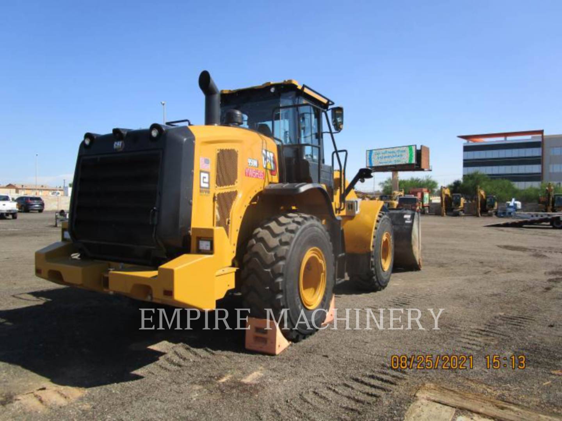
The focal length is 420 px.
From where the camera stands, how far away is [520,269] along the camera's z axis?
31.7ft

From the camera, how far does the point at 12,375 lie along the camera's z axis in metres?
3.67

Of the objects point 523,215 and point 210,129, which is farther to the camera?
point 523,215

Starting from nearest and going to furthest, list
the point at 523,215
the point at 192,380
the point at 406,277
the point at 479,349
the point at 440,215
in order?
the point at 192,380 → the point at 479,349 → the point at 406,277 → the point at 523,215 → the point at 440,215

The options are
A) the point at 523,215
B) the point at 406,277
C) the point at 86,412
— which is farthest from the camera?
the point at 523,215

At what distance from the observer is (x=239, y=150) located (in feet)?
14.6

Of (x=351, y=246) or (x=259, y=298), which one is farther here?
(x=351, y=246)

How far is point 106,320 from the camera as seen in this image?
17.7 feet

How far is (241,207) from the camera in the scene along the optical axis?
175 inches

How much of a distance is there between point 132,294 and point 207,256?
73 centimetres

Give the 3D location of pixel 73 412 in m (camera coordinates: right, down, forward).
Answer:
(-1.52, 1.48, 3.07)

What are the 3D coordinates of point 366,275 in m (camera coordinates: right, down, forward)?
(1.36, 1.04, 6.64)

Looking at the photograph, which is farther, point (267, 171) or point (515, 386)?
point (267, 171)

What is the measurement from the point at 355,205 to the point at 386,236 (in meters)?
1.17

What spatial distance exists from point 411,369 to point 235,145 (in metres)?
2.79

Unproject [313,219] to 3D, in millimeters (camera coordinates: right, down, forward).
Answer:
(371, 100, 4766)

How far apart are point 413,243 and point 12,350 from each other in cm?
726

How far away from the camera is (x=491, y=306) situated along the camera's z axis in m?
6.12

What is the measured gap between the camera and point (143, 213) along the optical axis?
405 cm

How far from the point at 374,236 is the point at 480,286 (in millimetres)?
2421

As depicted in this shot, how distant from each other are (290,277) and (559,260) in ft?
33.2

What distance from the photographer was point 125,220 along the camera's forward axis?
4164mm

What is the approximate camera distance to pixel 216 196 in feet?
13.8
